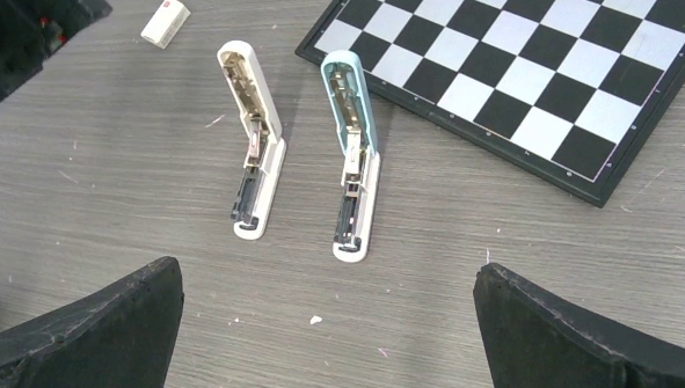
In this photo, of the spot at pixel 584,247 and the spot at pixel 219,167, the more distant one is the spot at pixel 219,167.
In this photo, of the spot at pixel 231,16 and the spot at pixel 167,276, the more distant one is the spot at pixel 231,16.
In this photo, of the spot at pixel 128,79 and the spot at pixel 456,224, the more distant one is the spot at pixel 128,79.
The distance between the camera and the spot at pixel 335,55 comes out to 38.0 cm.
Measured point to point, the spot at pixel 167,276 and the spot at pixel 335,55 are 27.7 cm apart.
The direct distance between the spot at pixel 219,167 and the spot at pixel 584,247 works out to 34.4 cm.
